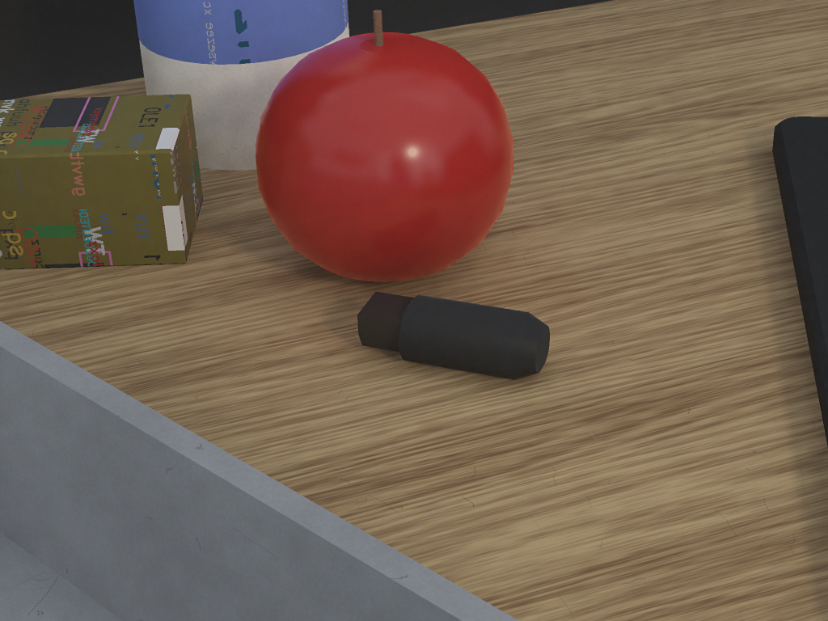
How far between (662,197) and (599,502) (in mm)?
168

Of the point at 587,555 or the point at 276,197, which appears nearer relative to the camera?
the point at 587,555

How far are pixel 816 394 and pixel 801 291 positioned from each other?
4.6 centimetres

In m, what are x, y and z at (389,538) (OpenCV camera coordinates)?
(-0.006, 0.054, 0.364)

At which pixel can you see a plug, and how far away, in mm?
(456, 335), 416 mm

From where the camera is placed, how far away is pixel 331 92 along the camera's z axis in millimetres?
431

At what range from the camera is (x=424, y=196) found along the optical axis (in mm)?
429

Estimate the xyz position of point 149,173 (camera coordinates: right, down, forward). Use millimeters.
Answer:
(-81, -42, 468)

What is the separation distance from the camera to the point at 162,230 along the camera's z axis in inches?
18.83

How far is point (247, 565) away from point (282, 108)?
0.608ft

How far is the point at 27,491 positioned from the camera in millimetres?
345

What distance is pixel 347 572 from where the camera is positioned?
265mm

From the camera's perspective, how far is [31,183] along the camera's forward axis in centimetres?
47.0

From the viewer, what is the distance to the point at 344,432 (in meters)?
0.40

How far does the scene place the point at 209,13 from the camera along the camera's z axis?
51.5 cm

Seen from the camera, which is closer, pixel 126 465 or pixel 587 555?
pixel 126 465

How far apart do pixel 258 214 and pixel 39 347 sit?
7.69 inches

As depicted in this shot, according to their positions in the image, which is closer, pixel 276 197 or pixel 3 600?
pixel 3 600
